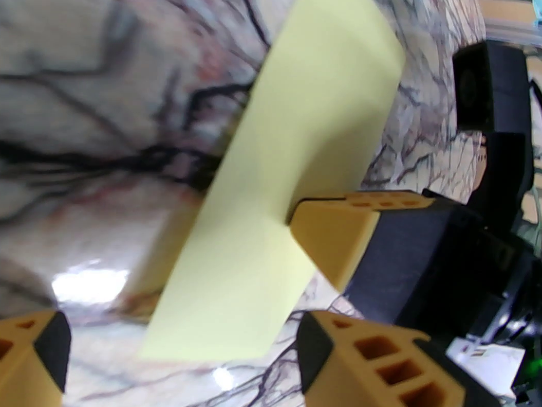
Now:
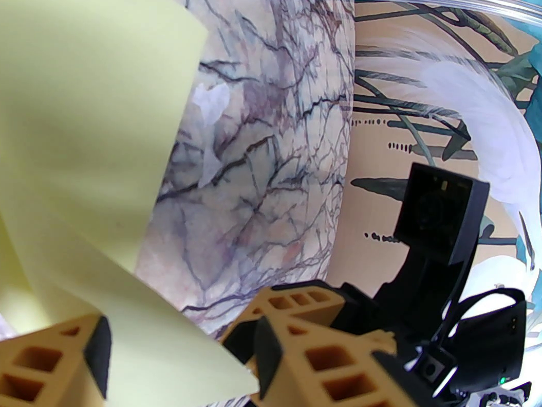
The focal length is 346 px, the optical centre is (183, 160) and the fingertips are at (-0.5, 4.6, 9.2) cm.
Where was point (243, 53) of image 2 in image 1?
[422, 83]
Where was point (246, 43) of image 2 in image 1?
[424, 76]
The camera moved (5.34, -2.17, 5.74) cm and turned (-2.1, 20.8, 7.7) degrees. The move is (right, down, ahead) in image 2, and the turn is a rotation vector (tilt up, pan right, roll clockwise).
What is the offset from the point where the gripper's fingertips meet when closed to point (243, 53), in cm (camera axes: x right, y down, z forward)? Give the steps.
In image 1: (422, 83)
Lens distortion: too large to triangulate
Estimated depth ≈ 20.7 cm
Right of the camera ≈ 3.8 cm
Down from the camera ≈ -6.7 cm
From the fingertips = (right, down, depth) − fingertips = (3.8, -6.7, 20.7) − (-0.5, 4.6, 9.2) = (4.3, -11.3, 11.5) cm
Between the fingers? no
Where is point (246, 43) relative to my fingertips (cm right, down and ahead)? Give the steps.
In image 1: (424, 76)
Lens distortion: too large to triangulate
Estimated depth ≈ 21.0 cm
Right of the camera ≈ 4.1 cm
Down from the camera ≈ -7.5 cm
From the fingertips = (right, down, depth) − fingertips = (4.1, -7.5, 21.0) − (-0.5, 4.6, 9.2) = (4.6, -12.1, 11.8) cm
Between the fingers? no
